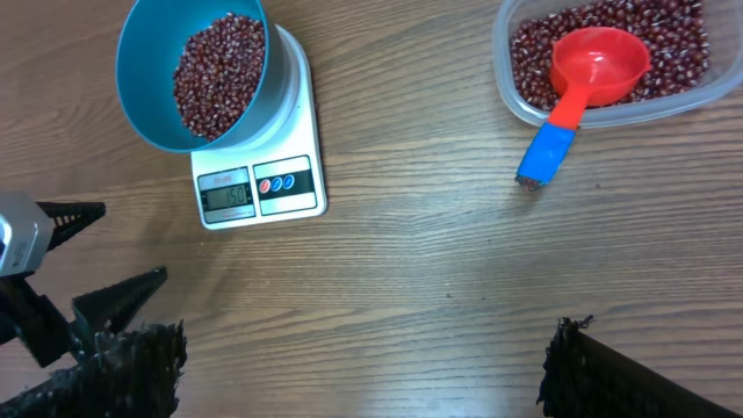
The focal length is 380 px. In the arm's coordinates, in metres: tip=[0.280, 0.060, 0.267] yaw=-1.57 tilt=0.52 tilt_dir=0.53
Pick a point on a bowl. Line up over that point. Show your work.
Bowl: at (164, 21)
Where the gripper would land: (450, 249)
Offset right in the picture ≈ -0.269 m
Offset up in the picture ≈ 0.219 m
Picture right, in the arm's axes = (cos(yaw), sin(yaw)) = (cos(-1.57), sin(-1.57)) = (0.001, -1.000)
Picture up, in the arm's axes = (-sin(yaw), cos(yaw)) = (1.000, 0.001)
Move = offset right · picture right + offset up · picture up = -0.269 · (0.001, -1.000) + 0.219 · (1.000, 0.001) = (0.219, 0.269) m
Target = tip + move = (0.280, 0.060) + (0.219, 0.269) = (0.499, 0.329) m
Distance to move = √(0.219² + 0.269²) = 0.347 m
Already lined up (within 0.02 m)? 0.347 ≥ 0.02, so no
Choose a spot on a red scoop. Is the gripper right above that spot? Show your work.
Red scoop: at (599, 53)
Where the gripper would land: (450, 249)
Offset right in the picture ≈ 0.118 m
Offset up in the picture ≈ 0.162 m
Picture right, in the arm's axes = (cos(yaw), sin(yaw)) = (cos(-1.57), sin(-1.57)) = (0.001, -1.000)
Picture up, in the arm's axes = (-sin(yaw), cos(yaw)) = (1.000, 0.001)
Move = offset right · picture right + offset up · picture up = 0.118 · (0.001, -1.000) + 0.162 · (1.000, 0.001) = (0.162, -0.118) m
Target = tip + move = (0.280, 0.060) + (0.162, -0.118) = (0.442, -0.058) m
Distance to move = √(0.162² + (-0.118)²) = 0.200 m
Lined up (within 0.02 m)? 0.200 ≥ 0.02, so no
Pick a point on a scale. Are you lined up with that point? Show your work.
Scale: at (259, 186)
Where the gripper would land: (450, 249)
Offset right in the picture ≈ -0.198 m
Offset up in the picture ≈ 0.061 m
Picture right, in the arm's axes = (cos(yaw), sin(yaw)) = (cos(-1.57), sin(-1.57)) = (0.001, -1.000)
Picture up, in the arm's axes = (-sin(yaw), cos(yaw)) = (1.000, 0.001)
Move = offset right · picture right + offset up · picture up = -0.198 · (0.001, -1.000) + 0.061 · (1.000, 0.001) = (0.061, 0.198) m
Target = tip + move = (0.280, 0.060) + (0.061, 0.198) = (0.341, 0.258) m
Distance to move = √(0.061² + 0.198²) = 0.207 m
Lined up (within 0.02 m)? 0.207 ≥ 0.02, so no
